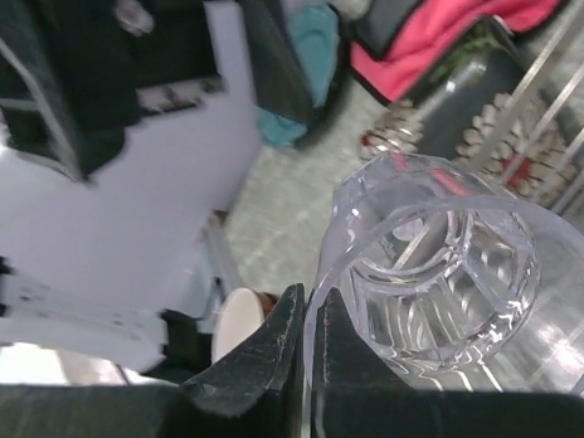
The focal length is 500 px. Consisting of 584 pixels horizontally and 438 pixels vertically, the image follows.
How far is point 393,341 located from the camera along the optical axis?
17.2 centimetres

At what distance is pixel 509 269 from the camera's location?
0.161 metres

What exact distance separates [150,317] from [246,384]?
58.8 centimetres

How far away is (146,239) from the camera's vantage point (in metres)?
0.916

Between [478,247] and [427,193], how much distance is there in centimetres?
4.9

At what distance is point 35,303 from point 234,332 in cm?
21.4

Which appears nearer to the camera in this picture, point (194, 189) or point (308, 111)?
point (308, 111)

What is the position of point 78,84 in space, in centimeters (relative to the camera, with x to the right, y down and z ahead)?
(-9.7, -6.1, 23.5)

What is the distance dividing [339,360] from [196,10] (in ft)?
0.703

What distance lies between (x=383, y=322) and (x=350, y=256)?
2.46 inches

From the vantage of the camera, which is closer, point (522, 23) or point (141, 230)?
point (522, 23)

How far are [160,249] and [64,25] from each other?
740 millimetres

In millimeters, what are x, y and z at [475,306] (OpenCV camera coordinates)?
(64, 31, 169)

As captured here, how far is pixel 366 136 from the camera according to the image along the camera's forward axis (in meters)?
0.532

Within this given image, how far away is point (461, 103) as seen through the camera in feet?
1.470

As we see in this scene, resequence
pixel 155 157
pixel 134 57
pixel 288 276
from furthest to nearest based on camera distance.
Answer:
pixel 155 157 > pixel 288 276 > pixel 134 57

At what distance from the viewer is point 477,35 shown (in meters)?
0.426

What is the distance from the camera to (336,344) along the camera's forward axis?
0.313 ft

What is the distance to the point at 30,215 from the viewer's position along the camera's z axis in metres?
0.817

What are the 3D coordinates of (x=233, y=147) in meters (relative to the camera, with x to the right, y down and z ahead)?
(-0.097, -0.120, 0.854)

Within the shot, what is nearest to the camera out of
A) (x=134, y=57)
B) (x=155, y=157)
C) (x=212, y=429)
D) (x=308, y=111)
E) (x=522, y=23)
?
(x=212, y=429)

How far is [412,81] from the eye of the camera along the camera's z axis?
517mm

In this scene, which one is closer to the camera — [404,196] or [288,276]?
[404,196]
